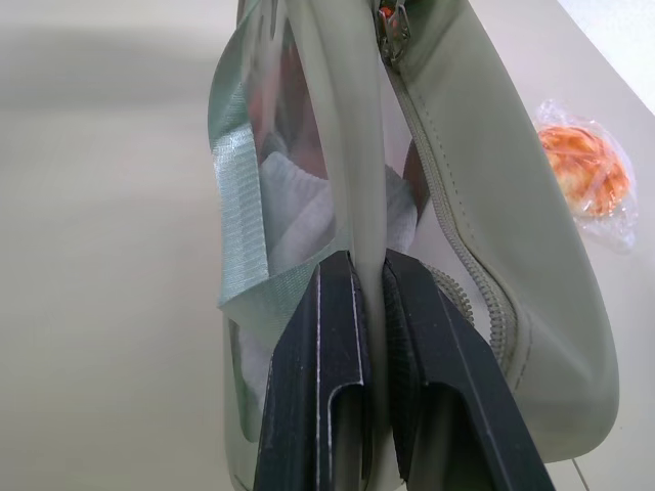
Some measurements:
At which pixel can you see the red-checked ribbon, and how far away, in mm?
No red-checked ribbon in view, so I can't say.

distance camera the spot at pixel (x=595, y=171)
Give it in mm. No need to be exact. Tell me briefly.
I'd say 361 millimetres.

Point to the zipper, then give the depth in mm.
(x=465, y=262), 100 millimetres

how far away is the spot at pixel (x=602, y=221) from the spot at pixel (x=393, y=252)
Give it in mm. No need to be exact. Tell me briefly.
It comes to 384 millimetres.

